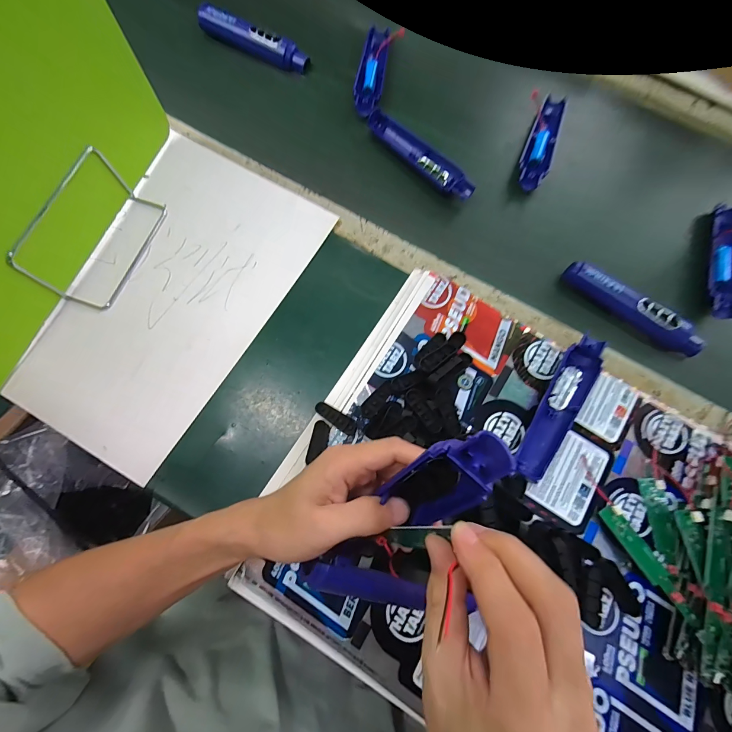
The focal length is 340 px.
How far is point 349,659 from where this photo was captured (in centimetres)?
29.9

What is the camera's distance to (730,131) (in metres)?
0.507

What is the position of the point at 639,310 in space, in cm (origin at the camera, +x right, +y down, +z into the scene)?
(31.7, -6.4, 40.0)

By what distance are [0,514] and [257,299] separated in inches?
30.09

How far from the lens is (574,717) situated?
5.37 inches

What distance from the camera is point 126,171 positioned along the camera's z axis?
0.426 m

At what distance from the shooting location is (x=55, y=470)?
2.336 ft

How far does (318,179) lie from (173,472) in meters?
0.392

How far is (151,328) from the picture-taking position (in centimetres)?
38.4

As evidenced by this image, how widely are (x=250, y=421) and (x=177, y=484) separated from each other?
89 millimetres

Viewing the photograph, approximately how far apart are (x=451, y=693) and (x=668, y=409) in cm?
37.2

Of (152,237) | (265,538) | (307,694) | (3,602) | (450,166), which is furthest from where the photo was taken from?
(450,166)

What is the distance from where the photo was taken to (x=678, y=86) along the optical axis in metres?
0.519

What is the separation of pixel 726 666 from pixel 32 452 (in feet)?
3.472

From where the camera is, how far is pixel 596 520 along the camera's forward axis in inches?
13.43

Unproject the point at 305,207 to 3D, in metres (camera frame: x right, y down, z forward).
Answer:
(-0.076, -0.200, 0.434)

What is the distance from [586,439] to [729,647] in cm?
18.5

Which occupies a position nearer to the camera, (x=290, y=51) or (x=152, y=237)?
(x=152, y=237)

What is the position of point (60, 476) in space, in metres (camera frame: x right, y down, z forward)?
(-0.636, 0.230, 0.717)

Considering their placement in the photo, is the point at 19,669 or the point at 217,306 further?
the point at 217,306

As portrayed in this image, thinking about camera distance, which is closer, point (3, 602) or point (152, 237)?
point (3, 602)

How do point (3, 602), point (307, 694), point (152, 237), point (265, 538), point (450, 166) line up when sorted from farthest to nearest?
1. point (450, 166)
2. point (152, 237)
3. point (307, 694)
4. point (3, 602)
5. point (265, 538)

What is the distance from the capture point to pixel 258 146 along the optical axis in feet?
1.507
